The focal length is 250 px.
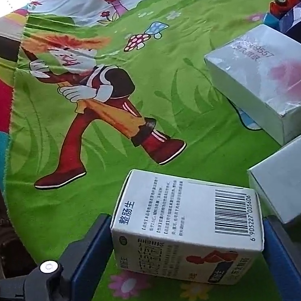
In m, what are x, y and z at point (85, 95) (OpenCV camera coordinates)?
(-0.068, -0.056, 0.247)

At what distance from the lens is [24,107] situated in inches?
8.10

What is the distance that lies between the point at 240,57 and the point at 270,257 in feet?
0.452

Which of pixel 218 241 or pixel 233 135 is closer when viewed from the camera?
pixel 218 241

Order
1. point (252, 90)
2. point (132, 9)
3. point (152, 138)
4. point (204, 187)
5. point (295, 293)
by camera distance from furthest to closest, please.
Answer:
point (132, 9)
point (152, 138)
point (252, 90)
point (204, 187)
point (295, 293)

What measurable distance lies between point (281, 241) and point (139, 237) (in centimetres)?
5.8

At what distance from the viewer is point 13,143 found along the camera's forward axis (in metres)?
0.169

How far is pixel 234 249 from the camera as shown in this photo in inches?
3.65

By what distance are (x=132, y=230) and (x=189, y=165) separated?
91mm

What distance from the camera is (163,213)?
0.351ft

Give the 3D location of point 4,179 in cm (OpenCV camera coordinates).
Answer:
(-10.1, 1.9, 14.9)

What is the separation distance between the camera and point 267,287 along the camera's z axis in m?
0.111

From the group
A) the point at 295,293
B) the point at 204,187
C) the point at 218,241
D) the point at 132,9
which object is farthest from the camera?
the point at 132,9

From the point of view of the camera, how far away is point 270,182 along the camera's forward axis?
4.24 inches

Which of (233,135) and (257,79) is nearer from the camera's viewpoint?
(257,79)

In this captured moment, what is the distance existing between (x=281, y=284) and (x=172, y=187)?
0.067 meters

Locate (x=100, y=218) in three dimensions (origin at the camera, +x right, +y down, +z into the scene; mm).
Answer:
(-23, 30, 109)

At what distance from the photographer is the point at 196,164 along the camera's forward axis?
0.583ft

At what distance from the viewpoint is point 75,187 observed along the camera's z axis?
0.549 ft

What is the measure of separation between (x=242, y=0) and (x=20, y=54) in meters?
0.279

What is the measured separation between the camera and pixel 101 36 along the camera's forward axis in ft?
1.119

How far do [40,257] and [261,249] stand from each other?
123 millimetres

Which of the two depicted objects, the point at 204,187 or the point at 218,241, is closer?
the point at 218,241
